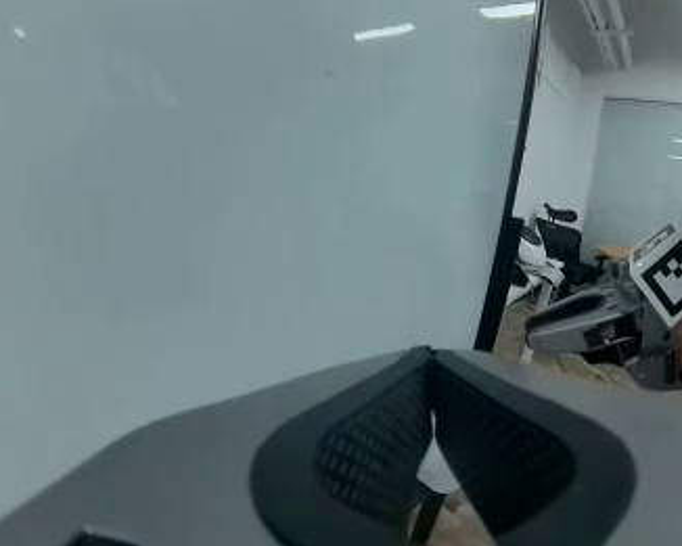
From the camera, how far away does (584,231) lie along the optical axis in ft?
8.95

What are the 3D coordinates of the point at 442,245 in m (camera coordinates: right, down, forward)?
(0.090, -0.023, 0.273)

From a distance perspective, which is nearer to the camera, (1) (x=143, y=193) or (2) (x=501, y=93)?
(1) (x=143, y=193)

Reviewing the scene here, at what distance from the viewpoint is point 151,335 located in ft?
0.49

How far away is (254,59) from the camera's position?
0.13 metres

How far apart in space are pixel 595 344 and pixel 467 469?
0.27 metres

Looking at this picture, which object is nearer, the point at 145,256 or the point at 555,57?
the point at 145,256

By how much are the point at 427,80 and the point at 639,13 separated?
13.108 ft

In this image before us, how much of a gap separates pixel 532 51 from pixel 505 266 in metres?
0.27

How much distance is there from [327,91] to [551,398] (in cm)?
16.8

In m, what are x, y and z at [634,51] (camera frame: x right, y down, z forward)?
(2.936, -2.157, 1.779)

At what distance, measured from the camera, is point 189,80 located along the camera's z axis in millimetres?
116

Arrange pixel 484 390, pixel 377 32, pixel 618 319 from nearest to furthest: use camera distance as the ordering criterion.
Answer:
1. pixel 484 390
2. pixel 377 32
3. pixel 618 319

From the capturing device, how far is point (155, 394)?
0.528 ft

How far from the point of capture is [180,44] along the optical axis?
107mm

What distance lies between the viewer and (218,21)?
0.361 feet

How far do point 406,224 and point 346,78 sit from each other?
0.382 feet

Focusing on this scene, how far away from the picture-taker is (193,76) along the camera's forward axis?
116 millimetres

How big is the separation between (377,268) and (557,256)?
2.81m

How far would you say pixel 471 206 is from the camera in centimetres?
28.2

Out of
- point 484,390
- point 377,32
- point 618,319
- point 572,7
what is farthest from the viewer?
point 572,7

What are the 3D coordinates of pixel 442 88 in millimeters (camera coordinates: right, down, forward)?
(73, -138, 201)
